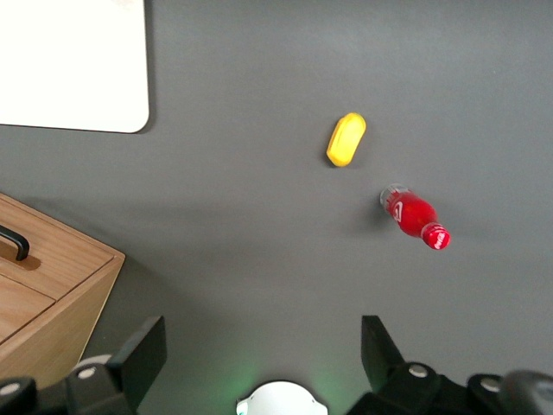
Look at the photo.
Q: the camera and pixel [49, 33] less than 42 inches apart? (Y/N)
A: Y
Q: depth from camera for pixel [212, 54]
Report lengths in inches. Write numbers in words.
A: twenty inches
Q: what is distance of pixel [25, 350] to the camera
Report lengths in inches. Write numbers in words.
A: fifteen inches
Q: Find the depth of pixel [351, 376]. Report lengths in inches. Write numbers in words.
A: twenty-six inches
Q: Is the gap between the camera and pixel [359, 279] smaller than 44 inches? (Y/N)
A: Y
